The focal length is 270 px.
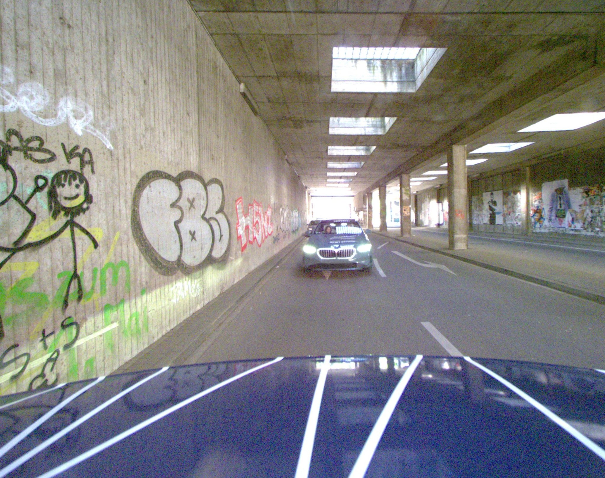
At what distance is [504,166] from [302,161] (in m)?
14.4

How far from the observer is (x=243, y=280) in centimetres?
718

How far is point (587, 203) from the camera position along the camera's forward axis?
40.4ft

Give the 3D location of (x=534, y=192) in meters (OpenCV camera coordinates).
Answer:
(14.84, -2.97, 15.72)

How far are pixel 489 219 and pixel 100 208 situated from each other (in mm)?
24871

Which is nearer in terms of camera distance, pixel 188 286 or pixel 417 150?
pixel 188 286

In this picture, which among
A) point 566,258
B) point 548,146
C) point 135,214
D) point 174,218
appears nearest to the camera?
point 135,214

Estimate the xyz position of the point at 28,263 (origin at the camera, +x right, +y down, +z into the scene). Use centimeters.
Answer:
(-191, 16, 213)

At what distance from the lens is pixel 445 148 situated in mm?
10220

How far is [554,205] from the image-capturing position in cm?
1430

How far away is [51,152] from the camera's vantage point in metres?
2.30

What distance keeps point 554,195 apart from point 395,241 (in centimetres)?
950

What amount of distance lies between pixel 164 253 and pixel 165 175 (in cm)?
105

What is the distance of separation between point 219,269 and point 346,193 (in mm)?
36104

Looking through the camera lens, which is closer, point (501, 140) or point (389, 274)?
point (389, 274)

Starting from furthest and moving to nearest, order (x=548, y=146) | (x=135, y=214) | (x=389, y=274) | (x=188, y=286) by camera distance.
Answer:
(x=548, y=146) > (x=389, y=274) > (x=188, y=286) > (x=135, y=214)

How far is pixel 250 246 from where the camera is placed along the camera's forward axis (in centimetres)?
777

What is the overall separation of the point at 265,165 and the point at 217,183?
4628 millimetres

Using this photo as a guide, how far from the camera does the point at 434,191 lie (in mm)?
31350

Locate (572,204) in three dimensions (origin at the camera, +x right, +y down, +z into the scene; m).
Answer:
(14.63, -1.83, 13.11)

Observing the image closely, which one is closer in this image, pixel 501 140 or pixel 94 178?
pixel 94 178

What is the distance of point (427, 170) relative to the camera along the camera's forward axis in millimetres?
18530

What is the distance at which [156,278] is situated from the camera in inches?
142
